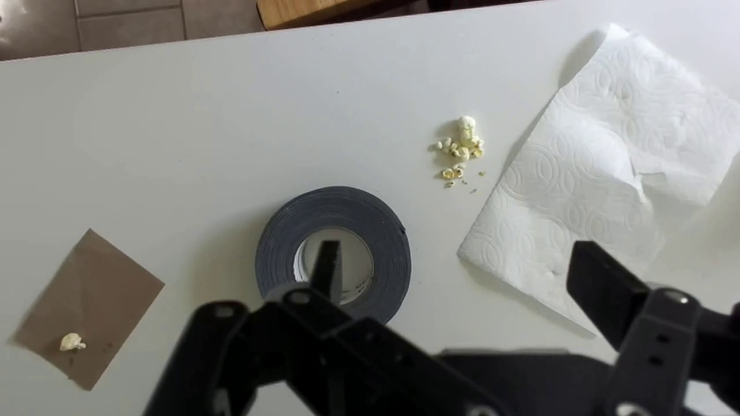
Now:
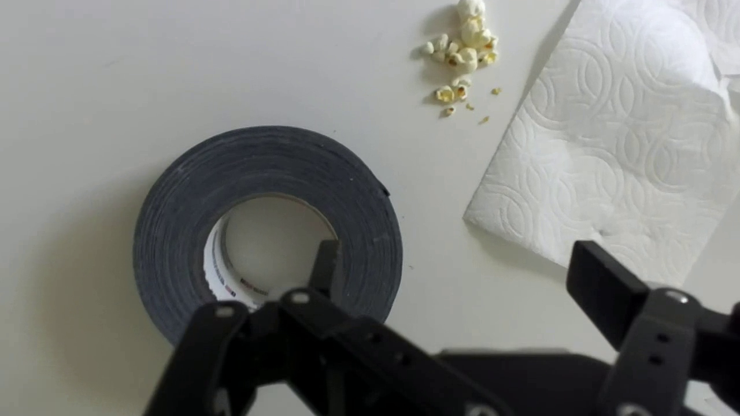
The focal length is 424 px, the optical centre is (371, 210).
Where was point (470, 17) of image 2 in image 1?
[465, 129]
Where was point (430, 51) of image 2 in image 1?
[440, 147]
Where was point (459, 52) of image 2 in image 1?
[457, 149]
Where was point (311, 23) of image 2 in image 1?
[368, 128]
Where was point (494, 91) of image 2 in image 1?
[480, 173]
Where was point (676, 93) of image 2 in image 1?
[604, 182]
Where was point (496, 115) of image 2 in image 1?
[482, 188]
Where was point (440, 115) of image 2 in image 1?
[445, 186]
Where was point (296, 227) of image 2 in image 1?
[348, 249]
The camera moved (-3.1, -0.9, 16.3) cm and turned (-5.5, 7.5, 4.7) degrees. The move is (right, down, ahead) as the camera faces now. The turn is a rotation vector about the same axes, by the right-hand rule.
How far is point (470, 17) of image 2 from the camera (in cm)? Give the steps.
Same point in image 1: (465, 129)
Lens distortion: small
Without the rotation = (465, 129) rotated by (5.5, -7.5, -4.7) degrees = (401, 83)
Parallax in x = 401 − 470 = -69 px
Pixels from centre = 401 − 371 = 30 px
Depth = (focal length × move right − pixels from centre × move ahead) / parallax = (424 × (-3.1) − 30 × 16.3) / (-69) = (-1314.4 − 489) / (-69) = -1803.4 / (-69) = 26.1 cm
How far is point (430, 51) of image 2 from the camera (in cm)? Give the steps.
Same point in image 1: (440, 147)
Lens distortion: small
Without the rotation = (440, 147) rotated by (5.5, -7.5, -4.7) degrees = (378, 102)
Parallax in x = 378 − 430 = -52 px
Pixels from centre = 378 − 371 = 7 px
Depth = (focal length × move right − pixels from centre × move ahead) / parallax = (424 × (-3.1) − 7 × 16.3) / (-52) = (-1314.4 − 114.1) / (-52) = -1428.5 / (-52) = 27.5 cm
